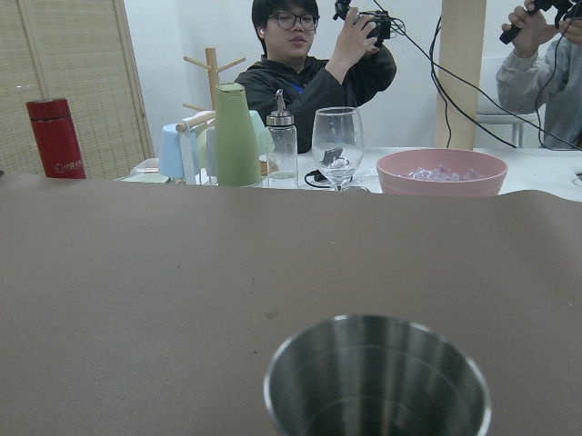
Operator: Order the point at (x=281, y=222) and the point at (x=212, y=353) by distance to the camera: which is closest? Use a full sentence.
Robot: Looking at the point at (x=281, y=222) and the point at (x=212, y=353), the camera sits closer to the point at (x=212, y=353).
Operator: What distance separates the point at (x=5, y=388) from the camera? Use a full sentence.
Robot: From the look of it, the point at (x=5, y=388) is 10.2in from the camera.
Operator: Which sits in front relative to the camera, the point at (x=99, y=87) or the point at (x=175, y=132)? Use a full sentence.
Robot: Of the two, the point at (x=99, y=87) and the point at (x=175, y=132), the one nearest the camera is the point at (x=175, y=132).
Operator: What's the camera's distance to the point at (x=495, y=376)? Use a full sentence.
Robot: In this image, the depth of the point at (x=495, y=376) is roughly 9.6in.
Operator: Guess how far the point at (x=460, y=345) is from the lens. Use a full sentence.
Robot: The distance from the camera to the point at (x=460, y=345) is 10.6in.
Operator: How far apart, point to point, are the point at (x=495, y=376) and the point at (x=212, y=353)? Use a full sentence.
Robot: A string stretched from the point at (x=495, y=376) to the point at (x=212, y=353) would measure 6.8in.
Operator: What is the direct line distance between the point at (x=175, y=132) and the point at (x=99, y=87)? Use a full sentence.
Robot: The point at (x=99, y=87) lies at a distance from the point at (x=175, y=132) of about 45.5in.
Operator: Judging from the image, how far is the point at (x=460, y=345) from the point at (x=281, y=222)? Tell me briefly.
Robot: Straight-line distance, the point at (x=460, y=345) to the point at (x=281, y=222): 9.7in.
